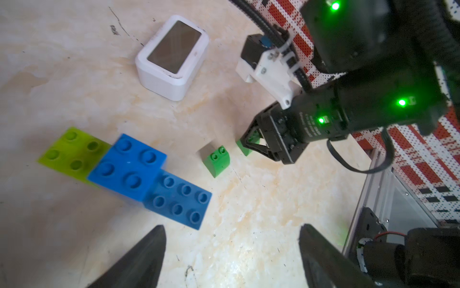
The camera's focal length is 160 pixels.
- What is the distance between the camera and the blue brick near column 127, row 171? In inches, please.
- ~3.9 in
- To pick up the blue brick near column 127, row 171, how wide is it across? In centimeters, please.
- ~3.2 cm
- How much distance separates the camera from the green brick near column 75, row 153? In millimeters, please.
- ~122 mm
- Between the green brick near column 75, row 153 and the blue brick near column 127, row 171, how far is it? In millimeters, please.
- ~61 mm
